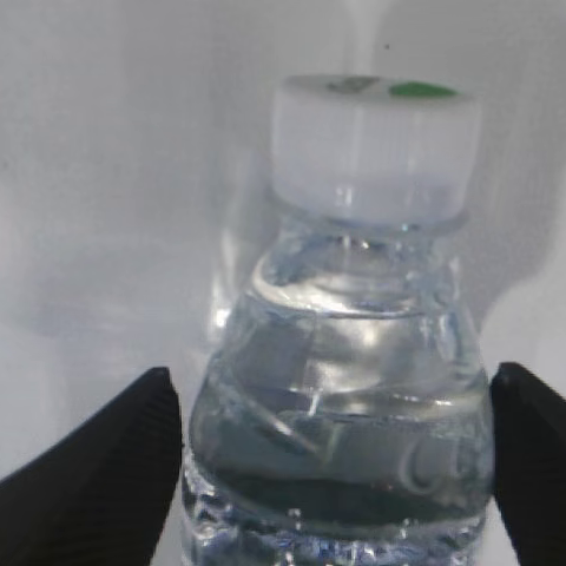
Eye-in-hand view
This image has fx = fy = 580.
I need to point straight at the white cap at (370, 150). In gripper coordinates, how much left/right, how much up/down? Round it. Right 1 cm and up 5 cm.
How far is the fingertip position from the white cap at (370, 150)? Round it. 5 cm.
